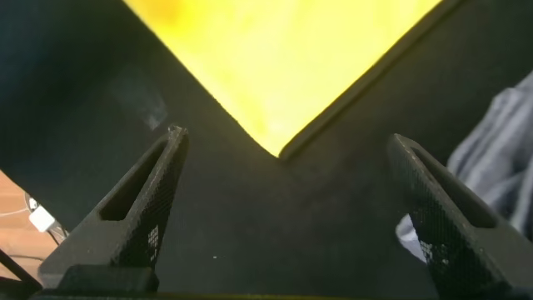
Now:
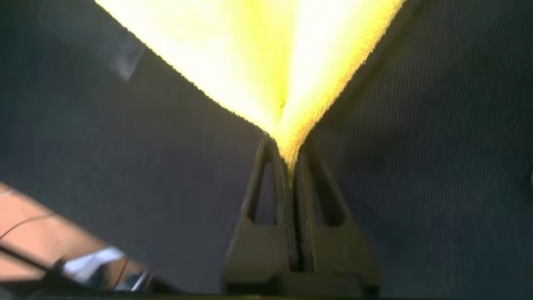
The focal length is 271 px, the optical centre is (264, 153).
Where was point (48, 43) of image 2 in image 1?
[108, 100]
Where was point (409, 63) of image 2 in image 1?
[325, 149]
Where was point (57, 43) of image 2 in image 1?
[114, 101]
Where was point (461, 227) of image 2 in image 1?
[359, 264]
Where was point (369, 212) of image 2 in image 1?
[298, 245]
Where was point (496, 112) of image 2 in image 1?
[375, 186]
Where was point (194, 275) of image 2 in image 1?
[159, 287]
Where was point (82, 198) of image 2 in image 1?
[89, 208]
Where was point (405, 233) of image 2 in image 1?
[322, 265]
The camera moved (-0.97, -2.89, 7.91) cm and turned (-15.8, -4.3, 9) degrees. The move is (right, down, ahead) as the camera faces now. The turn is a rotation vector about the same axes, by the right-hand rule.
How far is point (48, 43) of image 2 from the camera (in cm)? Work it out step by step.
In image 1: (108, 100)
Lens distortion: small
Without the rotation = (108, 100) rotated by (15.8, 4.3, -9) degrees = (110, 46)
Parallax in x = 110 - 48 = 62 px
Pixels from centre = 110 - 264 = -154 px
Depth = (focal length * move right - pixels from centre * move ahead) / parallax = (271 * (-0.97) - (-154) * 7.91) / 62 = (-262.87 - (-1218.14)) / 62 = 955.27 / 62 = 15.4 cm
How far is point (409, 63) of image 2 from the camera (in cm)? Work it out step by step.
In image 1: (325, 149)
Lens distortion: small
Without the rotation = (325, 149) rotated by (15.8, 4.3, -9) degrees = (343, 59)
Parallax in x = 343 - 409 = -66 px
Pixels from centre = 343 - 264 = 79 px
Depth = (focal length * move right - pixels from centre * move ahead) / parallax = (271 * (-0.97) - 79 * 7.91) / (-66) = (-262.87 - 624.89) / (-66) = -887.76 / (-66) = 13.5 cm
